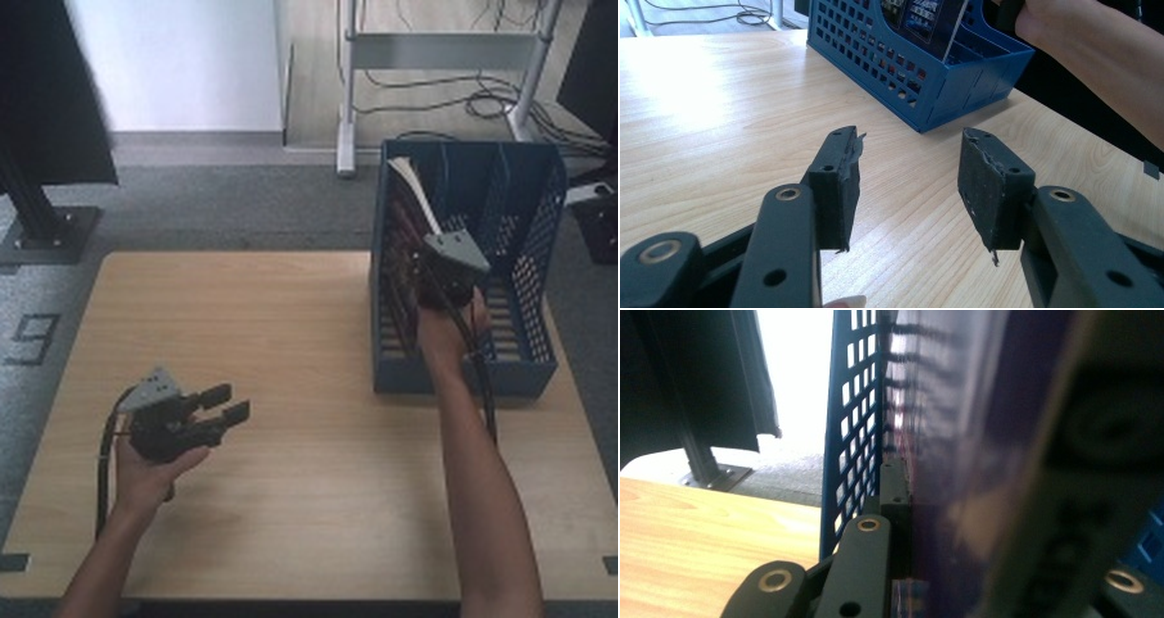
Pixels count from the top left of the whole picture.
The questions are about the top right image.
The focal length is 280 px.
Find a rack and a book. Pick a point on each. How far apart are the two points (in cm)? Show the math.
Rack: at (952, 82), depth: about 31.4 cm
Book: at (928, 19), depth: about 32.0 cm
Gap across the image: about 7.9 cm
Depth gap = 32.0 - 31.4 = 0.6 cm
Total distance = sqrt(gap across the image^2 + depth gap^2) = sqrt(7.9^2 + 0.6^2) = 7.9 cm
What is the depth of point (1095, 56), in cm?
25.9
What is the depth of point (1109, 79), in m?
0.256
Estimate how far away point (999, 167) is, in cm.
8.1
